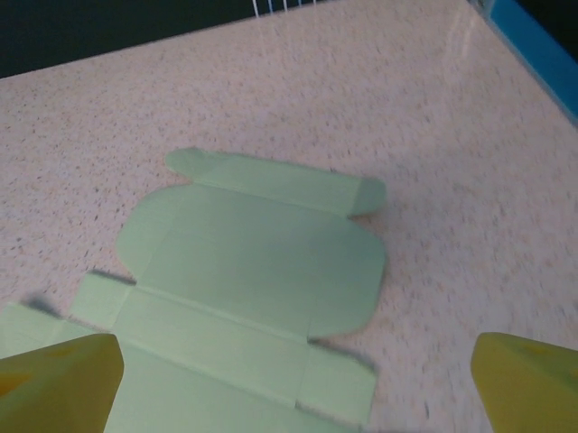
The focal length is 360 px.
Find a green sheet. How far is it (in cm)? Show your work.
Location: (247, 259)
Edge pixels: (79, 290), (377, 290)
Size in pixels = 377 - 79 = 298 px
Physical size ≈ 23.4 cm
Distance = focal length · physical size / size in pixels = 360 · 23.4 / 298 = 28.3 cm
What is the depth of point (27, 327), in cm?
27.2
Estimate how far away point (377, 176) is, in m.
0.302
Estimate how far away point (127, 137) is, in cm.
36.3
